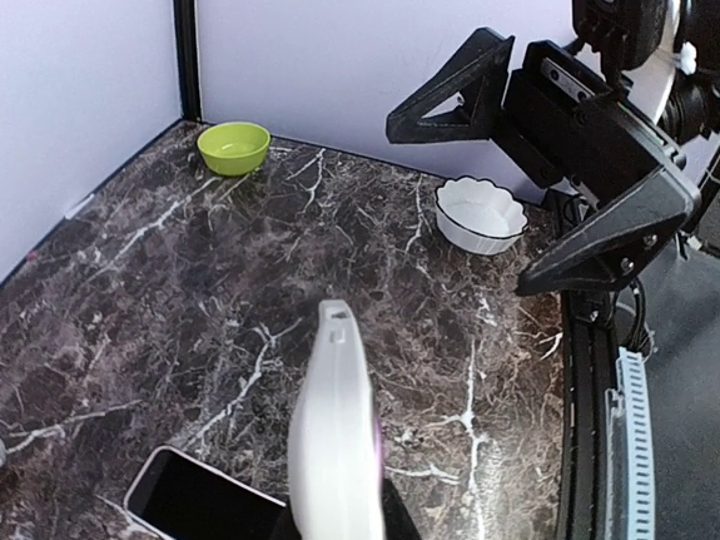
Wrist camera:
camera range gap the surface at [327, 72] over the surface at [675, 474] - 337 millimetres
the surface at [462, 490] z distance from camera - 354 millimetres
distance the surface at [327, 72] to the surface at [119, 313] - 530 millimetres
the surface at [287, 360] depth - 431 millimetres
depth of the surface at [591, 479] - 366 millimetres
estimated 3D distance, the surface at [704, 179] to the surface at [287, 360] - 769 millimetres
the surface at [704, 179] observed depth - 600 millimetres
